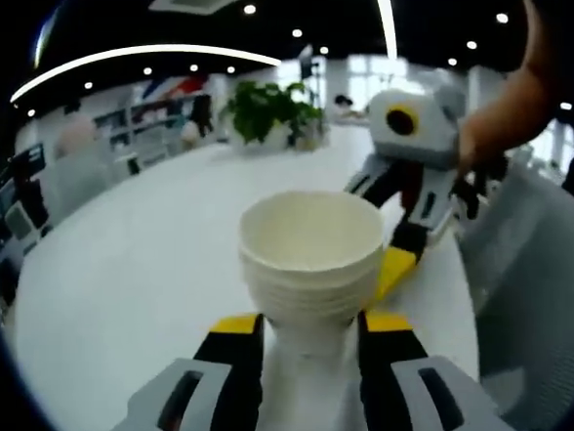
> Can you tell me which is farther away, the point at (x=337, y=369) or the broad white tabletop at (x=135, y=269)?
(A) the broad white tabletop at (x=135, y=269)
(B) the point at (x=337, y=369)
(A) the broad white tabletop at (x=135, y=269)
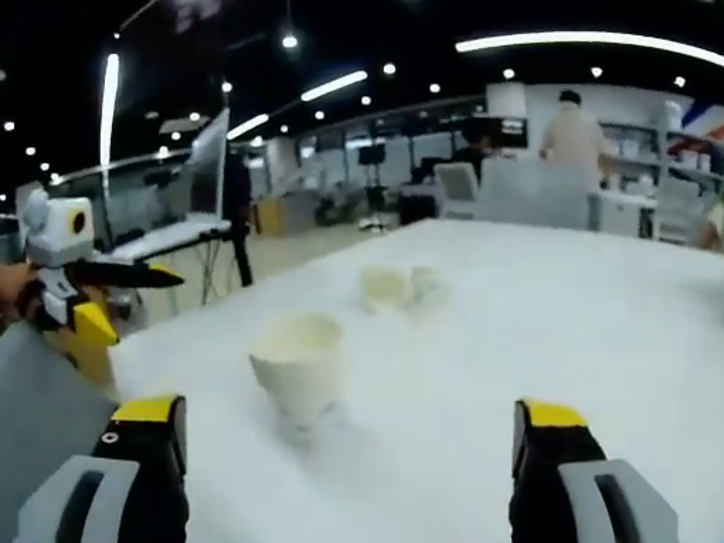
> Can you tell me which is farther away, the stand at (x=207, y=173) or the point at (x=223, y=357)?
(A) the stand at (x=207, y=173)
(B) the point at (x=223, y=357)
(A) the stand at (x=207, y=173)
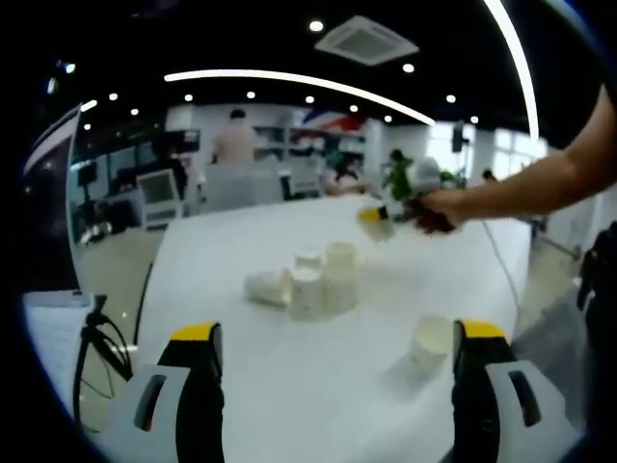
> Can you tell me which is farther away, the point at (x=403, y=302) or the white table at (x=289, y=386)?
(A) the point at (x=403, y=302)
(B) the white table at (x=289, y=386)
(A) the point at (x=403, y=302)
